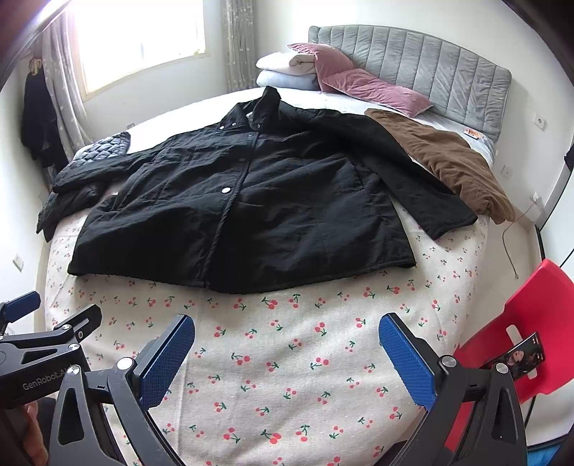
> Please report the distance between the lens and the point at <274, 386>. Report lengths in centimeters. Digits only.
19.8
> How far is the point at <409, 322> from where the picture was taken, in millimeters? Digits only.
242
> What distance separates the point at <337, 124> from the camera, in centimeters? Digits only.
47.8
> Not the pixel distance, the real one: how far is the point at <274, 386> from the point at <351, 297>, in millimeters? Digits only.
145
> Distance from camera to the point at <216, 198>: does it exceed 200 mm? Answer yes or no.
Yes
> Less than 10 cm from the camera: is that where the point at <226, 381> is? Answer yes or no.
No
